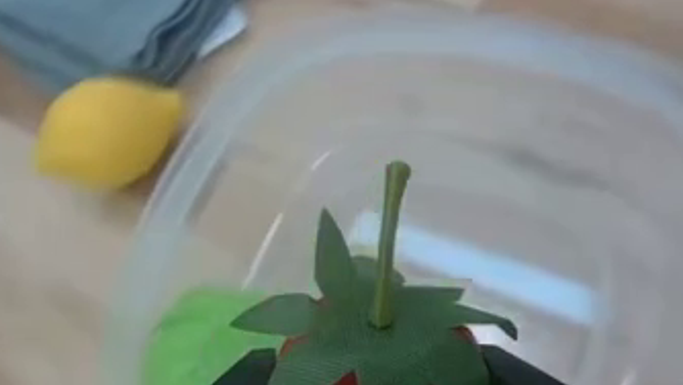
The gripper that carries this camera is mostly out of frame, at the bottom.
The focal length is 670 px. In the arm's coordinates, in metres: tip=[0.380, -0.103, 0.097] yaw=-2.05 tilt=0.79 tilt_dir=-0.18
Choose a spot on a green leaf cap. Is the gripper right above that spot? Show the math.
Green leaf cap: pixel (375, 332)
Where the gripper would land: (375, 370)
Gap right in the picture: about 0.003 m
Gap up in the picture: about 0.003 m
Picture right, in the arm's axes = (cos(yaw), sin(yaw)) = (cos(-2.05), sin(-2.05)) = (-0.461, -0.887)
Picture up, in the arm's axes = (-sin(yaw), cos(yaw)) = (0.887, -0.461)
Move = gap right * picture right + gap up * picture up = 0.003 * (-0.461, -0.887) + 0.003 * (0.887, -0.461) = (0.001, -0.004) m
Goal = tip + move = (0.380, -0.103) + (0.001, -0.004) = (0.381, -0.107) m
Distance to move = sqrt(0.001^2 + (-0.004)^2) = 0.004 m
Lined up (within 0.02 m)? 0.004 < 0.02, so yes
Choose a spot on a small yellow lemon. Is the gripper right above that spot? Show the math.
Small yellow lemon: pixel (111, 121)
Where the gripper would land: (375, 370)
Gap right in the picture: about -0.112 m
Gap up in the picture: about 0.119 m
Picture right, in the arm's axes = (cos(yaw), sin(yaw)) = (cos(-2.05), sin(-2.05)) = (-0.461, -0.887)
Picture up, in the arm's axes = (-sin(yaw), cos(yaw)) = (0.887, -0.461)
Move = gap right * picture right + gap up * picture up = -0.112 * (-0.461, -0.887) + 0.119 * (0.887, -0.461) = (0.157, 0.044) m
Goal = tip + move = (0.380, -0.103) + (0.157, 0.044) = (0.537, -0.059) m
Distance to move = sqrt(0.157^2 + 0.044^2) = 0.163 m
Lined up (within 0.02 m)? 0.163 >= 0.02, so no
